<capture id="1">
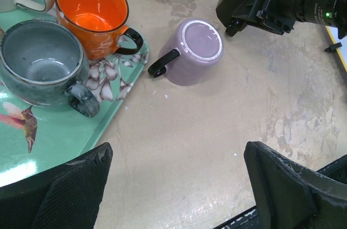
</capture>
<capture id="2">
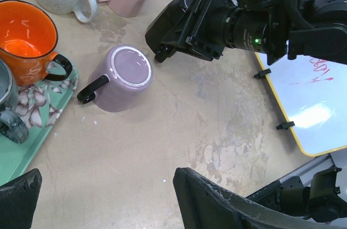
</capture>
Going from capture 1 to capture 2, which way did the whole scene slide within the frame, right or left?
left
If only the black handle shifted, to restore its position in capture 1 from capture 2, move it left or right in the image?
right
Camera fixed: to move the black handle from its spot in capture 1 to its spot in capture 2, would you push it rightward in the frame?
no
